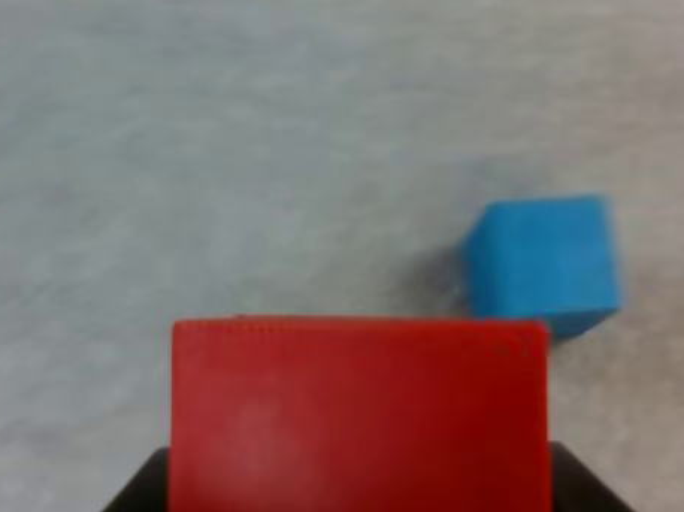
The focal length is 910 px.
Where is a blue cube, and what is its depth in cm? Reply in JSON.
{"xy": [544, 264], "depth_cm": 29.0}
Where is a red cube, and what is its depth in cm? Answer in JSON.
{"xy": [362, 453], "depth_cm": 9.2}
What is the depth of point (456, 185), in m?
0.34
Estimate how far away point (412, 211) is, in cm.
33.4
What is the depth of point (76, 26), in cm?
35.0
